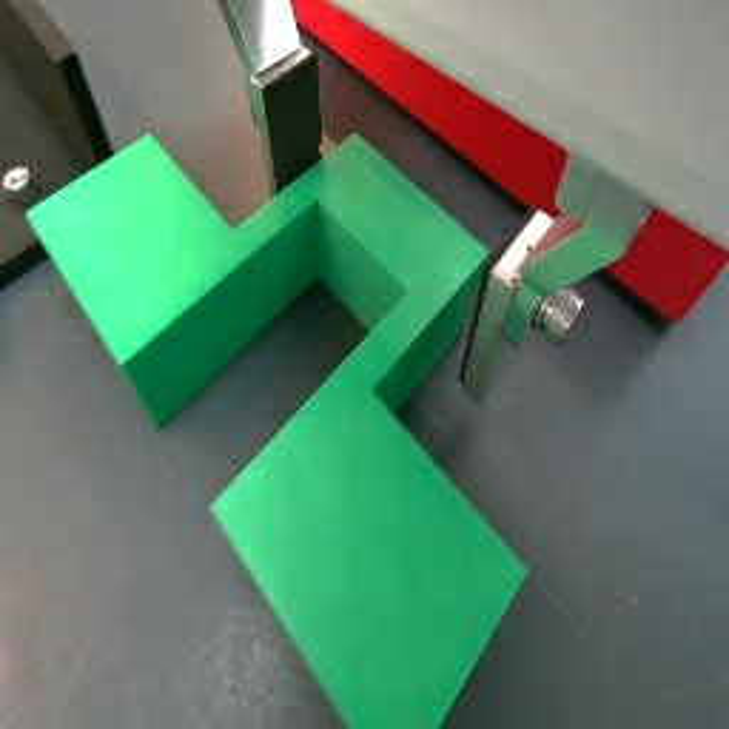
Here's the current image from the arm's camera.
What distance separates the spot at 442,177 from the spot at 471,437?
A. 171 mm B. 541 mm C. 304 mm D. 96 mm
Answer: D
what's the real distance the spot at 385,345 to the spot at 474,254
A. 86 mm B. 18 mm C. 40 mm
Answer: C
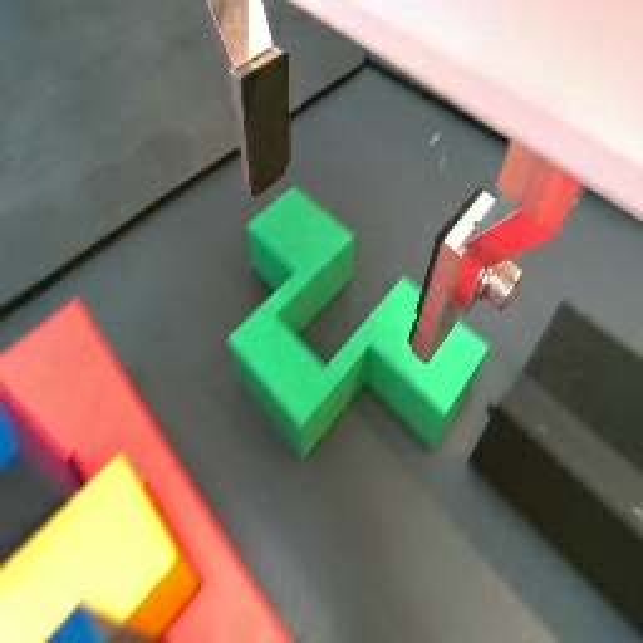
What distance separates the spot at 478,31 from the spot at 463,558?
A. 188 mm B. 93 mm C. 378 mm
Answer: A
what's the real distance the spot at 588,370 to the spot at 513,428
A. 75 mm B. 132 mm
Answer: A
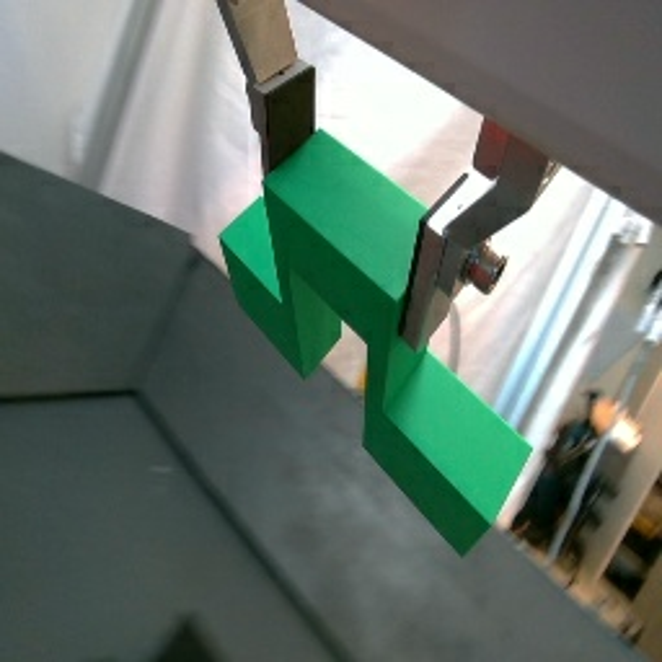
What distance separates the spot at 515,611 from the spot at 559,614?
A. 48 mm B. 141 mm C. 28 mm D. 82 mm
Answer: A
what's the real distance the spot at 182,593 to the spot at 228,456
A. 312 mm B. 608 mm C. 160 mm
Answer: C
